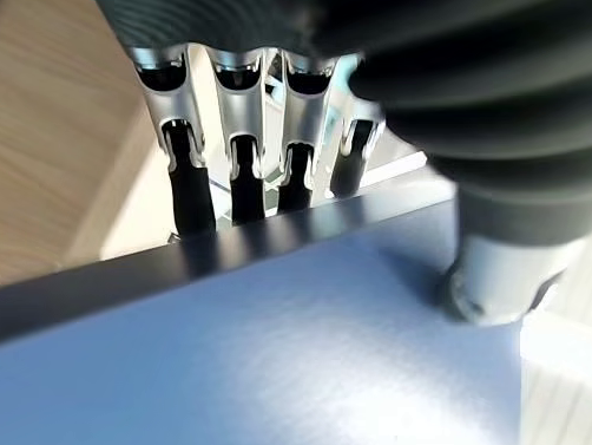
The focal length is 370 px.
estimated depth of the spot at [413, 426] (meters): 0.106
the spot at [386, 408] / the spot at [413, 426] distance (meters): 0.015
depth offset the spot at [316, 135] relative to the spot at [525, 63] (meters): 0.112
the spot at [390, 272] compared to the spot at [97, 377], nearer: spot at [97, 377]
the spot at [188, 314] vs the spot at [386, 408] nearer: spot at [188, 314]
